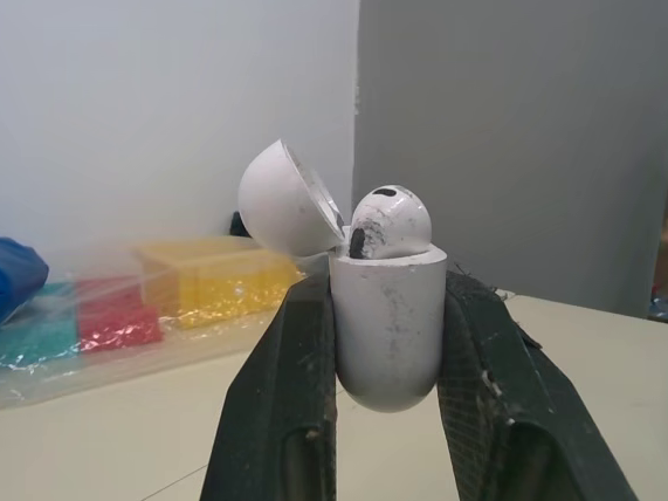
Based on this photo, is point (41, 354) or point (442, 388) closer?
point (442, 388)

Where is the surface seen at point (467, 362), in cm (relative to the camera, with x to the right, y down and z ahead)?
(2.0, 1.7, 6.8)

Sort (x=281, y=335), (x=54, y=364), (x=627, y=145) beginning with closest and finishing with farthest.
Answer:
1. (x=281, y=335)
2. (x=54, y=364)
3. (x=627, y=145)

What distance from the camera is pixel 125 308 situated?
45.7 cm

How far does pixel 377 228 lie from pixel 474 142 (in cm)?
78.7

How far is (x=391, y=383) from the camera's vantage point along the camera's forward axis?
7.7 centimetres

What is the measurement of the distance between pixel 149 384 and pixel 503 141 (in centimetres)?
68.2

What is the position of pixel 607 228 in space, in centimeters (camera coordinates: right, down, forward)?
(48.0, -3.8, 78.1)

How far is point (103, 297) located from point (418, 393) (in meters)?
0.460

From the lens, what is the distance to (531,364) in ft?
0.209

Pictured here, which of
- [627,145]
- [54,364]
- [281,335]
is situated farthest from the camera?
[627,145]

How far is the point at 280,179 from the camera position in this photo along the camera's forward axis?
79 mm

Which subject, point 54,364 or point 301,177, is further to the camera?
point 54,364

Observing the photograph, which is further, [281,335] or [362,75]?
[362,75]

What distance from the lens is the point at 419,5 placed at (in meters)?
0.815

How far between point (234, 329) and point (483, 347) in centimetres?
43.2

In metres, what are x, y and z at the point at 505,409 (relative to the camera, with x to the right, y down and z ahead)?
(0.022, 0.021, 0.058)

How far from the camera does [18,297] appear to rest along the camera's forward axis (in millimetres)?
420

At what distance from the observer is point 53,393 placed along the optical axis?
35.0 centimetres

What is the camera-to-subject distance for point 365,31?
88.2 centimetres

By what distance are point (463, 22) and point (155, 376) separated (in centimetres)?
74.6

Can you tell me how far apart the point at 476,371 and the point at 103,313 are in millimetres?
454

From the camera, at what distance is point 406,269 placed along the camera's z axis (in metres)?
0.073
